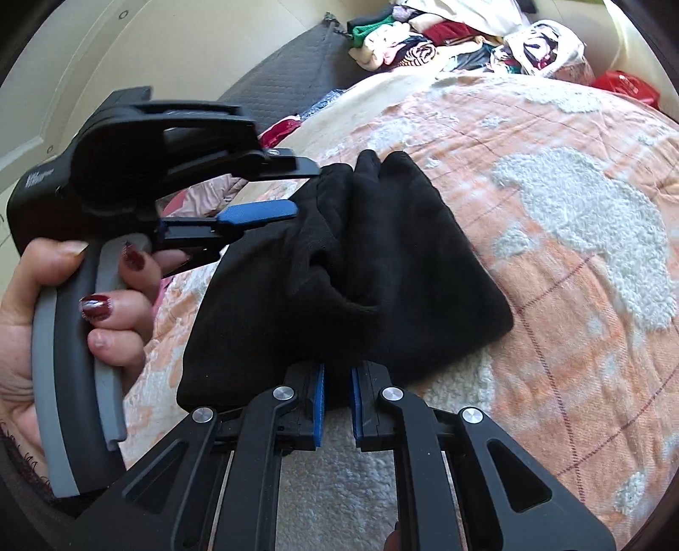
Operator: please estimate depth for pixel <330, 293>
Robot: 102 millimeters
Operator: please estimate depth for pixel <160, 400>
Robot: 305 millimeters
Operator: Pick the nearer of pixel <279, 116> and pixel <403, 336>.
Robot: pixel <403, 336>
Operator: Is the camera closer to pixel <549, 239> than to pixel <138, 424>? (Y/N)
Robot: Y
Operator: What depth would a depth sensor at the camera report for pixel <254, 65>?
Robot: 1509 millimeters
